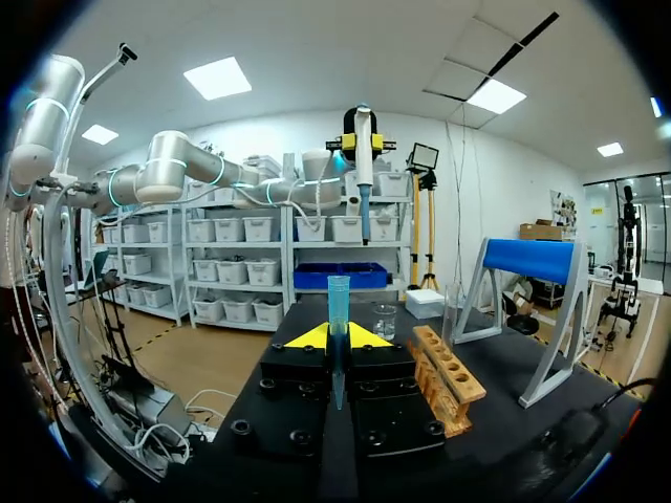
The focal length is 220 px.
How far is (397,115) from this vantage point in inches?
97.99

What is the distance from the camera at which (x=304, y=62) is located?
152.7 centimetres

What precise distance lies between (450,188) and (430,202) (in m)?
0.708

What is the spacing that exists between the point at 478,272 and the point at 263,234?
1.873 m

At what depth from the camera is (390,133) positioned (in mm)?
2497

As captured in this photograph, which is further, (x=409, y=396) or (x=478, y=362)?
(x=478, y=362)

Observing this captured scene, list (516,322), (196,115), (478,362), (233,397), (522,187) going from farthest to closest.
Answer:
(522,187), (196,115), (516,322), (233,397), (478,362)

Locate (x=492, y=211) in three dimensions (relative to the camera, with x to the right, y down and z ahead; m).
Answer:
(2.165, -0.475, 2.582)

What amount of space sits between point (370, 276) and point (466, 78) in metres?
2.275

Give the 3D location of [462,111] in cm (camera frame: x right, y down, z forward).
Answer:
(159.8, -172.9, 216.4)

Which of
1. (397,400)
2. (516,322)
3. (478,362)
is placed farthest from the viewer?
(516,322)

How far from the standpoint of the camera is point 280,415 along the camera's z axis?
62 mm

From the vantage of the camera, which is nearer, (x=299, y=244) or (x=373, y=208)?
(x=299, y=244)

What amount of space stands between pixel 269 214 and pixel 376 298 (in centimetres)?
151.9

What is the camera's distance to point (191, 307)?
197.3cm

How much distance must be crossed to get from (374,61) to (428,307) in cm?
208.3

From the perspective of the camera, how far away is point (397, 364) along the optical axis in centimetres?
8.6

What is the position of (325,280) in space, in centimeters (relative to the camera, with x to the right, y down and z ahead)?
(-12.8, 31.8, 195.7)

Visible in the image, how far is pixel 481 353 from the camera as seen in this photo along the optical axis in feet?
1.295

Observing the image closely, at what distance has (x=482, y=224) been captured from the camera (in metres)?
2.580

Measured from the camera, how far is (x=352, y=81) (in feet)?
6.091

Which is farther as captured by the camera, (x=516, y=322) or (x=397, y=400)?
(x=516, y=322)

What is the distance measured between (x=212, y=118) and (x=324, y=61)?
1.772 meters
